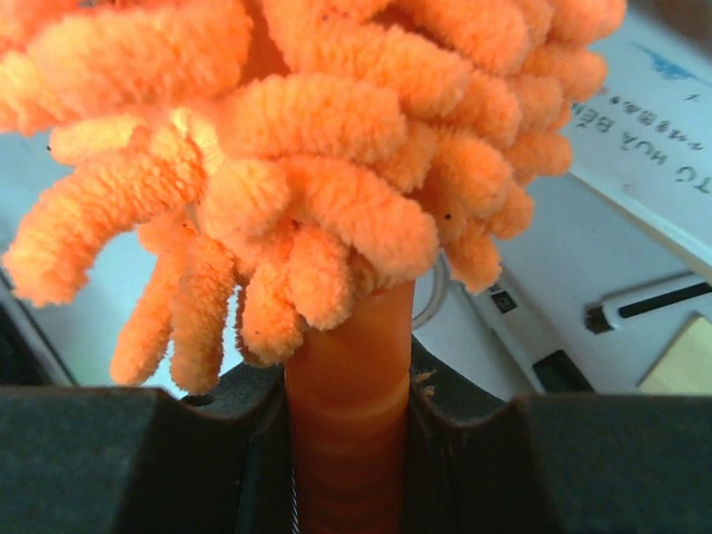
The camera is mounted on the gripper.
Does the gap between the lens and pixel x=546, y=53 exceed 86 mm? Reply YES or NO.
NO
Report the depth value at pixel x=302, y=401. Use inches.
Around 3.0 in.
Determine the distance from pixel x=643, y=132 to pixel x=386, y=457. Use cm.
24.6 cm or so.
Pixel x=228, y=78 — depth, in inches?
About 2.0 in.
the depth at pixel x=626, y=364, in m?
0.339 m, roughly.
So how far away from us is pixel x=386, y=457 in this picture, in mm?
Pixel x=386, y=457 sits about 81 mm away.
